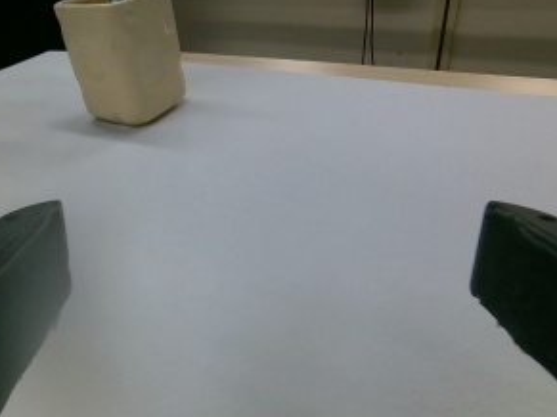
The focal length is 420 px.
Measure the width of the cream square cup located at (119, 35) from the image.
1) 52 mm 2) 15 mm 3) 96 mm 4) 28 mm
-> 3) 96 mm
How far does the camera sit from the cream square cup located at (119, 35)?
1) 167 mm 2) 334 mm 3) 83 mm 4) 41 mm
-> 2) 334 mm
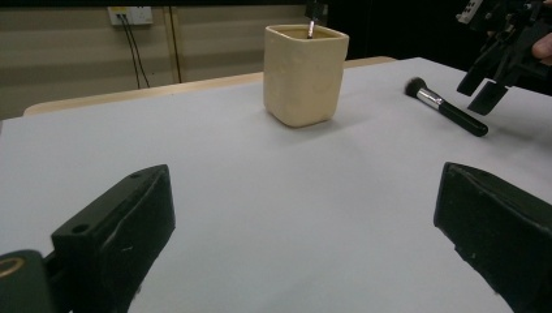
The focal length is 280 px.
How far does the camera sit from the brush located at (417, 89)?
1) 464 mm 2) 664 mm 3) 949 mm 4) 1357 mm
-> 1) 464 mm
